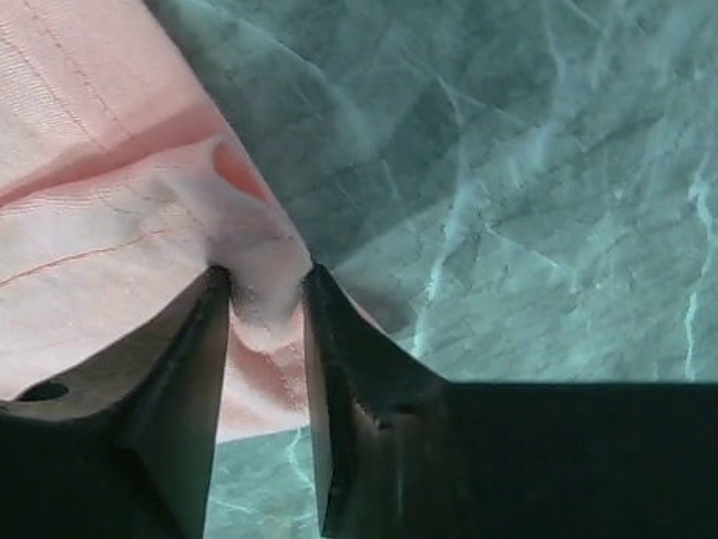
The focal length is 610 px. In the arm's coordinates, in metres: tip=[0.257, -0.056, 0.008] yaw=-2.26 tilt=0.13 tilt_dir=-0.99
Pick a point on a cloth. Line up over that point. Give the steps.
Cloth: pixel (13, 171)
Going straight down, the gripper lands at: (264, 276)
Error right in the image: about -0.048 m
Error up in the image: about 0.038 m
Image right, in the arm's axes = (cos(yaw), sin(yaw)) = (cos(-2.26), sin(-2.26)) = (-0.636, -0.772)
Image up, in the arm's axes = (-sin(yaw), cos(yaw)) = (0.772, -0.636)
Move = error right * image right + error up * image up = -0.048 * (-0.636, -0.772) + 0.038 * (0.772, -0.636) = (0.060, 0.013) m
Goal = tip + move = (0.257, -0.056) + (0.060, 0.013) = (0.317, -0.043) m
Distance to move = sqrt(0.060^2 + 0.013^2) = 0.061 m
Lined up before moving (within 0.02 m)? 0.061 >= 0.02, so no
